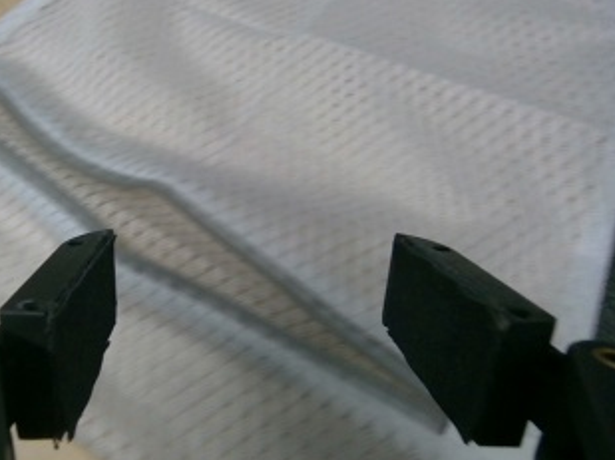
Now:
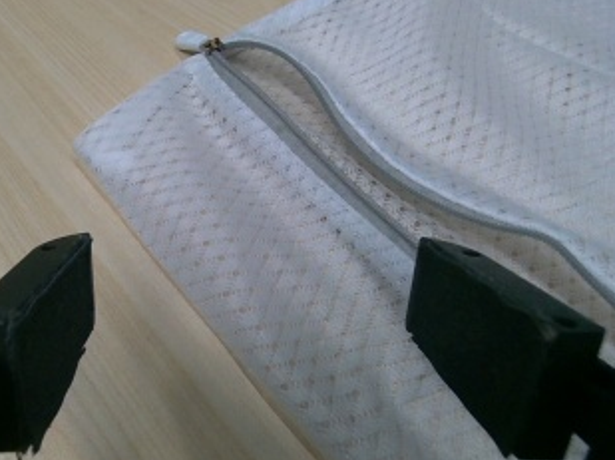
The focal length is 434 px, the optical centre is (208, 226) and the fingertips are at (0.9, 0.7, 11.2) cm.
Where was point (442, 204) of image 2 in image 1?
[97, 173]
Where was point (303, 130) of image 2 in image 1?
[2, 136]
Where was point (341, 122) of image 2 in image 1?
[25, 124]
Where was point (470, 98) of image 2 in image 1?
[144, 75]
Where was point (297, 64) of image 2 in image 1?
out of view
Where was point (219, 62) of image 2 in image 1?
out of view
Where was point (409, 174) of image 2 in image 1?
[81, 154]
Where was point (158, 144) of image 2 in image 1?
out of view
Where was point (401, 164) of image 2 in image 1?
[79, 147]
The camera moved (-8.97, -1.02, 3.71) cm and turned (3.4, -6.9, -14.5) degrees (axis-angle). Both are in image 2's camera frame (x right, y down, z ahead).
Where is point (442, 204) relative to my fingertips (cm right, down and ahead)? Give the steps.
In image 1: (97, 173)
Lens distortion: small
Corrected for the turn = (97, 173) rotated by (-3.4, 6.9, 14.5) degrees = (164, 181)
Shift in x = 164 - 442 = -278 px
Pixels from centre = 164 - 208 = -44 px
Depth = (focal length × move right - pixels from centre × move ahead) / shift = (434 × (-8.97) - (-44) × 3.71) / (-278) = (-3892.98 - (-163.24)) / (-278) = -3729.74 / (-278) = 13.4 cm
Right of the camera = (x - centre x) × depth / focal length = (442 - 208) × 13.4 / 434 = 7.2 cm
Down from the camera = (y - centre y) × depth / focal length = (204 - 226) × 13.4 / 434 = -0.7 cm
Offset = (right, down, depth) - fingertips = (7.2, -0.7, 13.4) - (0.9, 0.7, 11.2) = (6.3, -1.4, 2.2) cm
Between the fingers? no
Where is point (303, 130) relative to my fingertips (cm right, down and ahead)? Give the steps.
In image 1: (2, 136)
Lens distortion: small
Corrected for the turn = (2, 136) rotated by (-3.4, 6.9, 14.5) degrees = (88, 126)
Shift in x = 88 - 303 = -215 px
Pixels from centre = 88 - 208 = -120 px
Depth = (focal length × move right - pixels from centre × move ahead) / shift = (434 × (-8.97) - (-120) × 3.71) / (-215) = (-3892.98 - (-445.2)) / (-215) = -3447.78 / (-215) = 16.0 cm
Right of the camera = (x - centre x) × depth / focal length = (303 - 208) × 16.0 / 434 = 3.5 cm
Down from the camera = (y - centre y) × depth / focal length = (130 - 226) × 16.0 / 434 = -3.5 cm
Offset = (right, down, depth) - fingertips = (3.5, -3.5, 16.0) - (0.9, 0.7, 11.2) = (2.6, -4.2, 4.8) cm
Between the fingers? no
